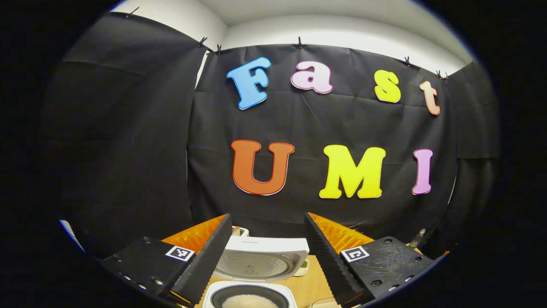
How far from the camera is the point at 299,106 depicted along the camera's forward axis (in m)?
0.72

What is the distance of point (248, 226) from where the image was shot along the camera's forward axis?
2.329 feet

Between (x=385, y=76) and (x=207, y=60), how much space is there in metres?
1.09

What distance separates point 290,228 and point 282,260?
1.637 feet

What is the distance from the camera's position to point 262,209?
71.2 cm

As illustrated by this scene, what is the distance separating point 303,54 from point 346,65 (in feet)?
0.84

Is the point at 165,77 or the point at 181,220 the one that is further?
the point at 181,220

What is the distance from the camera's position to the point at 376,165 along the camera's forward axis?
651 millimetres

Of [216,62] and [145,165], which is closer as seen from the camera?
[145,165]

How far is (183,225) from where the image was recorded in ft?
2.19

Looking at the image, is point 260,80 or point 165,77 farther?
point 260,80

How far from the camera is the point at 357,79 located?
0.65 metres

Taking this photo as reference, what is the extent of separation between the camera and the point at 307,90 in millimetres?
708

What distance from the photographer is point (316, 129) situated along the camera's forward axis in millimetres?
703

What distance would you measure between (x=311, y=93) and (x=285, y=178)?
0.49 metres

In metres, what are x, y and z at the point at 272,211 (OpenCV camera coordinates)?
(-0.005, 0.316, 0.706)

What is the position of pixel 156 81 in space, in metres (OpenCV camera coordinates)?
(-0.551, -0.379, 0.494)

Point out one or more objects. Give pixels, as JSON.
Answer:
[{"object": "open rice cooker", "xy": [255, 282]}]
